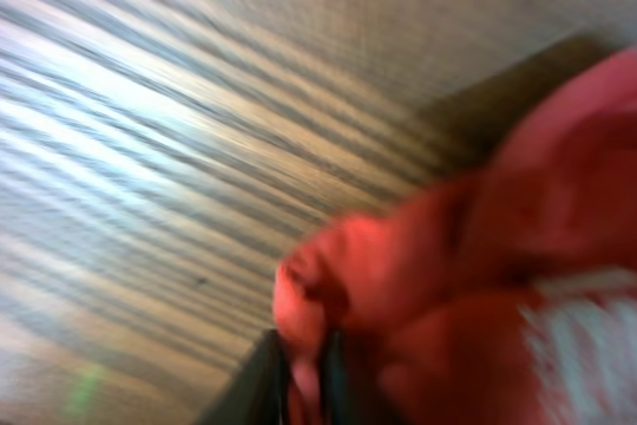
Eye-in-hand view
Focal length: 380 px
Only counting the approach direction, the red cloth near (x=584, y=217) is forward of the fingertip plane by 1.2 cm.
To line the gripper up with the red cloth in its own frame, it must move 3.1 cm up.
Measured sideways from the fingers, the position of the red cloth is 6.8 cm to the right.
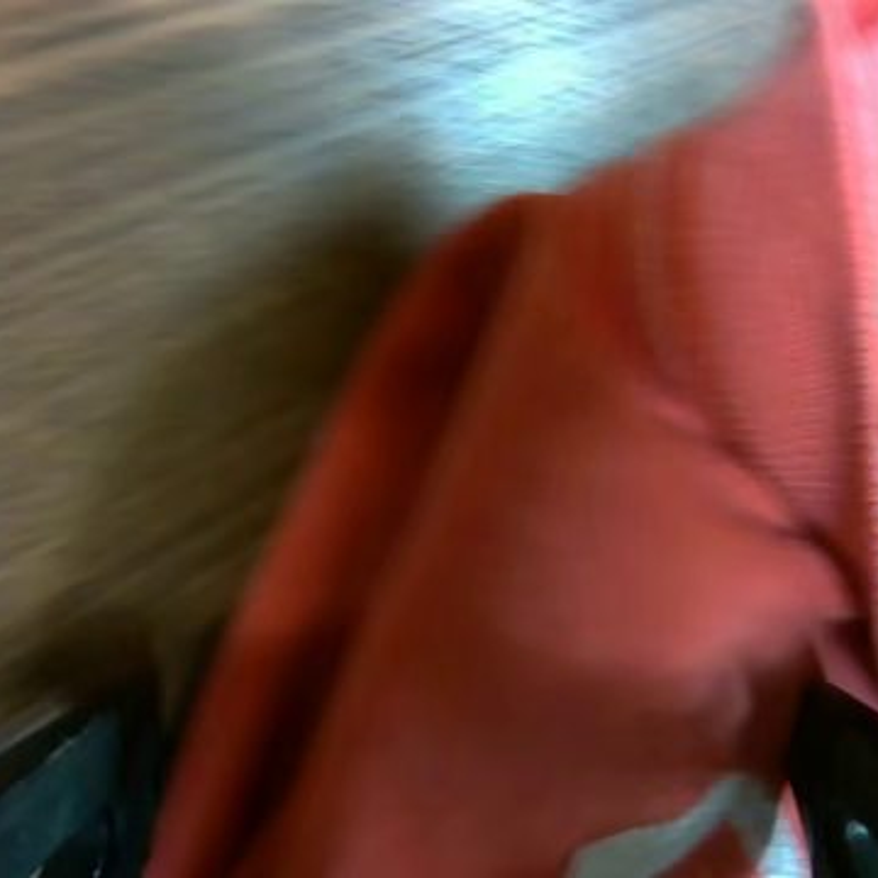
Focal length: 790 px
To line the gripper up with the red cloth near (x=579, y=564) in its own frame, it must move 2.2 cm up.
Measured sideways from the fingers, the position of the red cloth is 1.2 cm to the right.
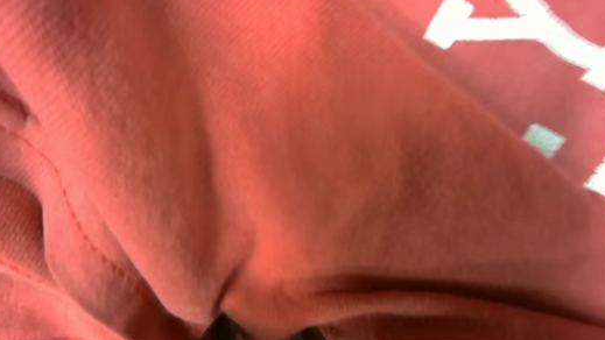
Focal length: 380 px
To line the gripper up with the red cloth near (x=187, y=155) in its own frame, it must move 4.3 cm up.
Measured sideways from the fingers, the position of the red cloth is 1.8 cm to the left.
